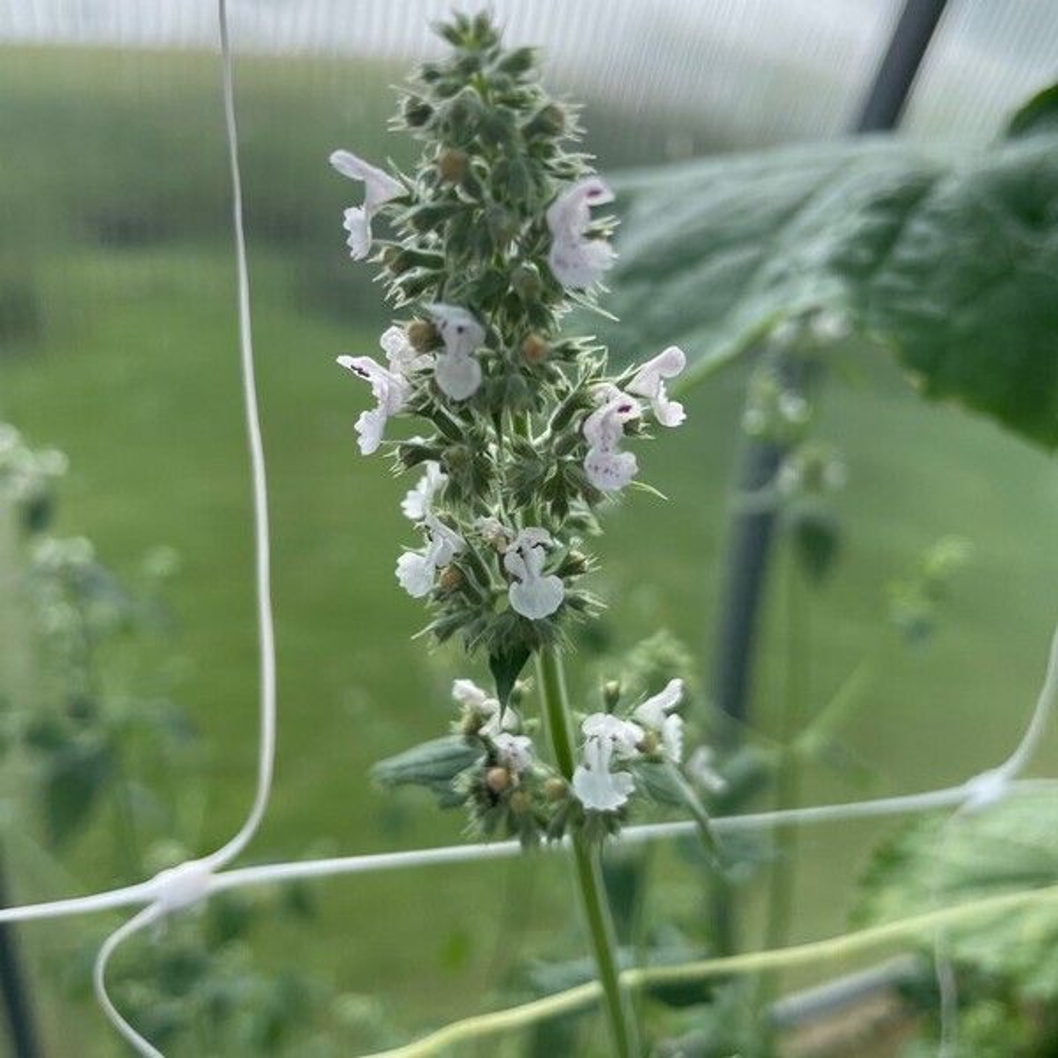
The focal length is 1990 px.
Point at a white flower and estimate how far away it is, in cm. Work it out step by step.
Pixel: (383, 385)
Opposite edges: (365, 454), (399, 328)
Size in the image = sqrt((399 - 365)^2 + (454 - 328)^2) = 131 px
Physical size: about 1.3 cm
Distance = focal length * physical size / size in the image = 1990 * 1.3 / 131 = 19.7 cm
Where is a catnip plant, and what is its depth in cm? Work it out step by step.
Pixel: (514, 452)
Opposite edges: (457, 22), (619, 1051)
Size in the image = sqrt((619 - 457)^2 + (1051 - 22)^2) = 1042 px
Physical size: about 10.3 cm
Distance = focal length * physical size / size in the image = 1990 * 10.3 / 1042 = 19.7 cm
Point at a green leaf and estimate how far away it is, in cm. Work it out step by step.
Pixel: (429, 764)
Opposite edges: (374, 778), (480, 752)
Size in the image = sqrt((480 - 374)^2 + (778 - 752)^2) = 109 px
Physical size: about 1.2 cm
Distance = focal length * physical size / size in the image = 1990 * 1.2 / 109 = 21.9 cm
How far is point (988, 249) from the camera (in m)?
0.251
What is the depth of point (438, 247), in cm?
19.5
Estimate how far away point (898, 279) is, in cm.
25.2
